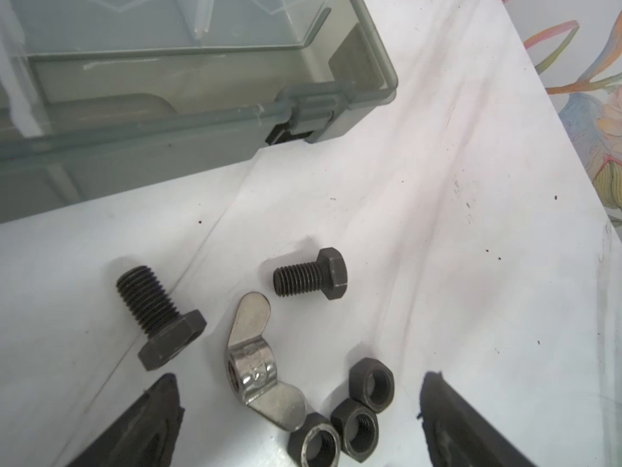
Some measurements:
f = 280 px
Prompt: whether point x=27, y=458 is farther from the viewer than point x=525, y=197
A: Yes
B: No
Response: B

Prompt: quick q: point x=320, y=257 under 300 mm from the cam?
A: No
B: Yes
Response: B

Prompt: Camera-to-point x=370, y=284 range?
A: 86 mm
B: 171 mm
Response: B

